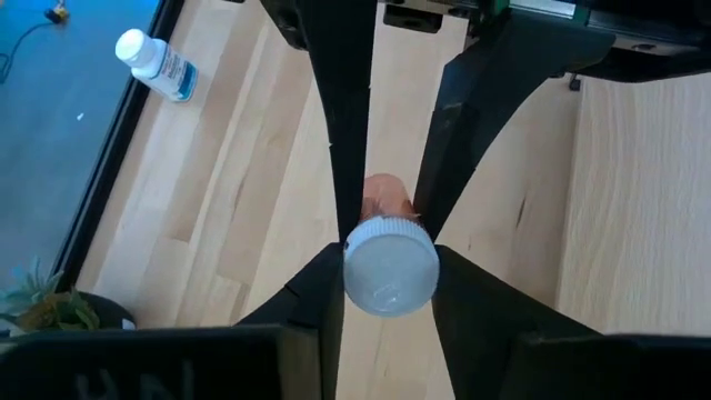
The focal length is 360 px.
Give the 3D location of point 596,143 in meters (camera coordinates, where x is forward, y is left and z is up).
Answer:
(0.269, -0.179, 0.045)

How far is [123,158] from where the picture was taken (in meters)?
0.469

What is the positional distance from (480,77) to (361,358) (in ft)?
0.924

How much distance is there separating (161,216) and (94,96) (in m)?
1.916

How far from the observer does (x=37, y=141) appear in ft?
6.208

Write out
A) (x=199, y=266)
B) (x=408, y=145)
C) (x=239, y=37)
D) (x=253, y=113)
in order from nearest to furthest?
(x=408, y=145) < (x=199, y=266) < (x=253, y=113) < (x=239, y=37)

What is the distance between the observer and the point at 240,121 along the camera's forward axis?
42.9cm

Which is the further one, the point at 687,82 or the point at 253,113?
the point at 253,113

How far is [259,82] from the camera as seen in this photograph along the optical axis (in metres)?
0.437

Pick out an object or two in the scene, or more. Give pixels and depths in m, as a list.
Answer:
- orange bottle [389,265]: 0.097 m

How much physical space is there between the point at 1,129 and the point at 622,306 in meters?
2.838

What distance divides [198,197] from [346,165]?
0.358 m

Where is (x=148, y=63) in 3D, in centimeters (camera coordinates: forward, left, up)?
(40.4, 23.8, 15.8)

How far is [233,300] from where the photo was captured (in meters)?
0.370

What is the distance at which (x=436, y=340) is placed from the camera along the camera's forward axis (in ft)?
1.004

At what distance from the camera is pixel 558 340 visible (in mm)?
54

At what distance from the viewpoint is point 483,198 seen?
1.067ft

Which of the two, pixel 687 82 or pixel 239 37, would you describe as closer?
pixel 687 82
